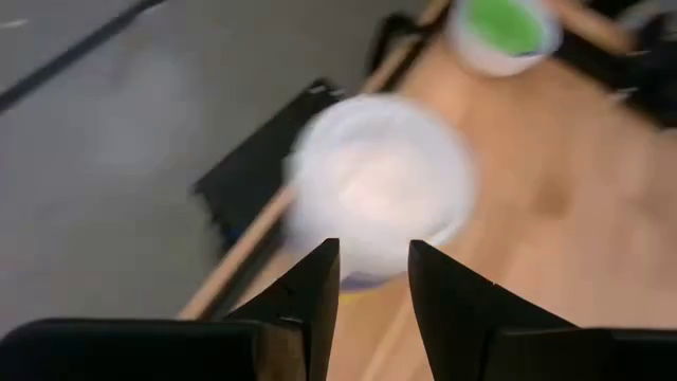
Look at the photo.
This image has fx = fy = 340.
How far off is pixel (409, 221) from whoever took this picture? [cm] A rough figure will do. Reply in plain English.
Measured from the camera, pixel (409, 221) is 18cm away.
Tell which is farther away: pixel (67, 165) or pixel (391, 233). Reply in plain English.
Comparing how far pixel (67, 165) and pixel (391, 233) are from the camera, the farther is pixel (67, 165).
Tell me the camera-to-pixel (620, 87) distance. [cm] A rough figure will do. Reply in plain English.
Looking through the camera, pixel (620, 87) is about 57cm away.
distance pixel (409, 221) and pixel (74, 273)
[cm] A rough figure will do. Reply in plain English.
The segment joining pixel (409, 221) and pixel (74, 273) has a length of 132cm.
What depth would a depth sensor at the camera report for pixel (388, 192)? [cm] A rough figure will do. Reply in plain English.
Pixel (388, 192) appears at a camera distance of 19cm.
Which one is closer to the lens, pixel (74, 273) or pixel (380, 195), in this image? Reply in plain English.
Out of pixel (74, 273) and pixel (380, 195), closest to the camera is pixel (380, 195).
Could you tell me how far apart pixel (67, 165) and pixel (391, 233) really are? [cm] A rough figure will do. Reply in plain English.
The vector from pixel (67, 165) to pixel (391, 233) has a length of 148cm.
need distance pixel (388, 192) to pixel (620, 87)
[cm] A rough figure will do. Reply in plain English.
The straight-line distance between pixel (388, 192) and pixel (620, 87) is 61cm.
